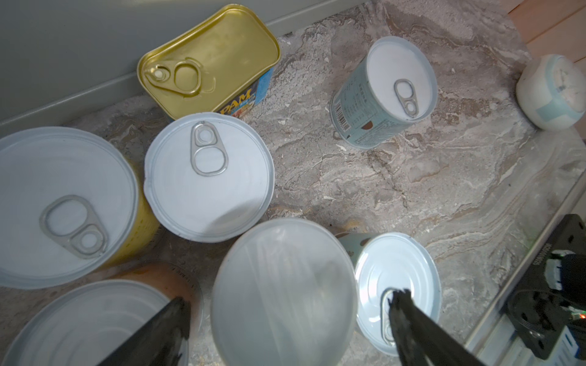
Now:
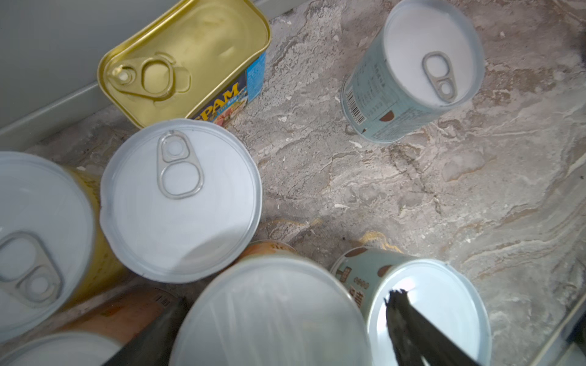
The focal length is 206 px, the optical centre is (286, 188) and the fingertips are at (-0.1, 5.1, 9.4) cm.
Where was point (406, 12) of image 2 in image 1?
[383, 47]
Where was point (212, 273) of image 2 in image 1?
[234, 236]
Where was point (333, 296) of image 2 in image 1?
[333, 248]
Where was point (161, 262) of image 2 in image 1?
[193, 226]
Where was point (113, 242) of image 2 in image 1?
[154, 207]
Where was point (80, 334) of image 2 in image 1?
[127, 281]
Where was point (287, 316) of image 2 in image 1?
[301, 260]
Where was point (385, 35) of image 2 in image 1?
[368, 62]
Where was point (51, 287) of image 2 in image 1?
[99, 242]
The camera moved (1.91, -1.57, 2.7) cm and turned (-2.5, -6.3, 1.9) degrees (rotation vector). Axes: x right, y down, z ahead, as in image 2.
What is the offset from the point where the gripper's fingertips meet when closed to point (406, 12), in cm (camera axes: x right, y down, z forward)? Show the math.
Same point in image 1: (383, 47)
Lens distortion: small
With the camera's turn undone = (383, 47) rotated by (2.5, 6.3, -1.9) degrees = (411, 20)
Disparity in y = 20 − 12 = 8 px, too small to triangulate
Depth by eye ≈ 13.4 cm
Right of the camera ≈ 7.8 cm
Down from the camera ≈ -10.8 cm
Offset = (right, down, depth) − fingertips = (7.8, -10.8, 13.4) − (-0.1, 5.1, 9.4) = (7.9, -15.9, 4.0) cm
Between the fingers? no
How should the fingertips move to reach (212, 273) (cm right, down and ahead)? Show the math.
Same point in image 1: (234, 236)
Lens distortion: small
With the camera's turn undone = (234, 236) rotated by (2.5, 6.3, -1.9) degrees = (259, 227)
Disparity in x = 259 − 212 = 47 px
Pixels from centre = 259 − 286 = -27 px
Depth = (focal length × move right − pixels from centre × move ahead) ÷ disparity = (206 × 1.91 − (-27) × 2.7) ÷ 47 = (393.46 − (-72.9)) ÷ 47 = 466.36 ÷ 47 = 9.9 cm
Right of the camera ≈ -3.6 cm
Down from the camera ≈ 3.8 cm
Offset = (right, down, depth) − fingertips = (-3.6, 3.8, 9.9) − (-0.1, 5.1, 9.4) = (-3.5, -1.3, 0.5) cm
Between the fingers? maybe
